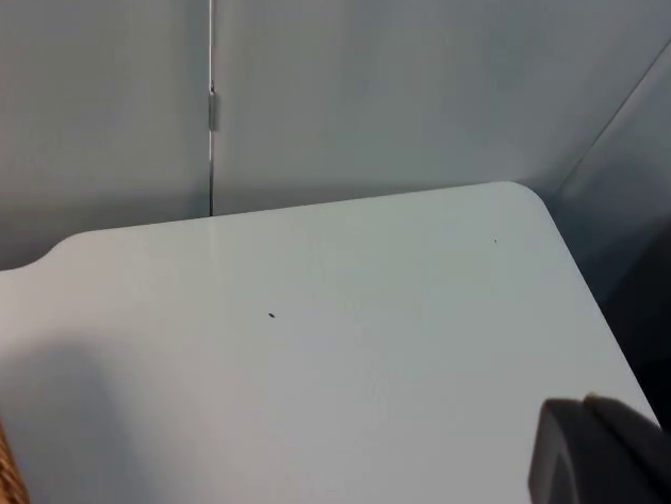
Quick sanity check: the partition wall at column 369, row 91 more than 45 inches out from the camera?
No.
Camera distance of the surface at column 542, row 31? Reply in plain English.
From the lens, the surface at column 542, row 31 is about 21.1 inches away.
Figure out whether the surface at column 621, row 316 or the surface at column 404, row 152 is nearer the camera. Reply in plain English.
Comparing how far the surface at column 404, row 152 and the surface at column 621, row 316 are from the camera, the nearer is the surface at column 404, row 152.
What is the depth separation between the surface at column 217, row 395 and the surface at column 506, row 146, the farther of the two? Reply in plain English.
The extra depth of the surface at column 506, row 146 over the surface at column 217, row 395 is 5.2 inches.
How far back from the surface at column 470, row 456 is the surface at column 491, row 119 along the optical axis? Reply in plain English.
The front-to-back separation from the surface at column 470, row 456 back to the surface at column 491, row 119 is 3.3 inches.
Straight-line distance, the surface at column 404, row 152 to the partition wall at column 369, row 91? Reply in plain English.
The vector from the surface at column 404, row 152 to the partition wall at column 369, row 91 has a length of 3.9 inches.
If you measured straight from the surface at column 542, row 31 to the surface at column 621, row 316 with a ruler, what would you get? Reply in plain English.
distance from the surface at column 542, row 31 to the surface at column 621, row 316 is roughly 29.1 inches
